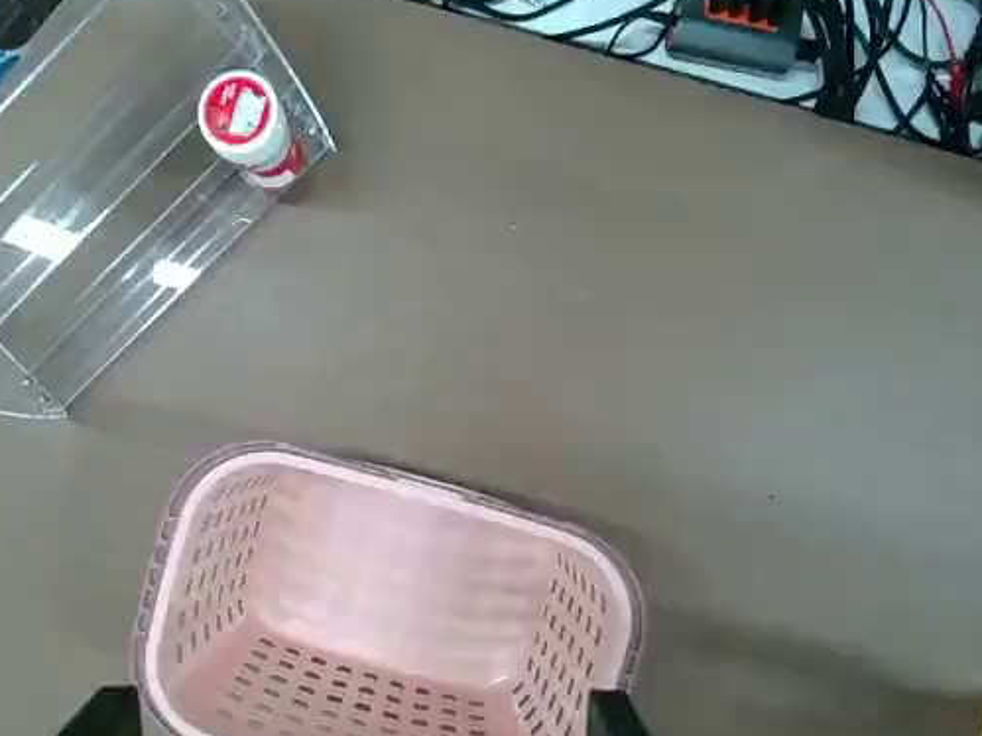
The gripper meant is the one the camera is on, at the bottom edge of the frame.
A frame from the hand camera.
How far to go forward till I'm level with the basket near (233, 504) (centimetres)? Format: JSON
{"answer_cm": 38}
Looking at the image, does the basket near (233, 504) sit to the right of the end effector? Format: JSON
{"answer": false}
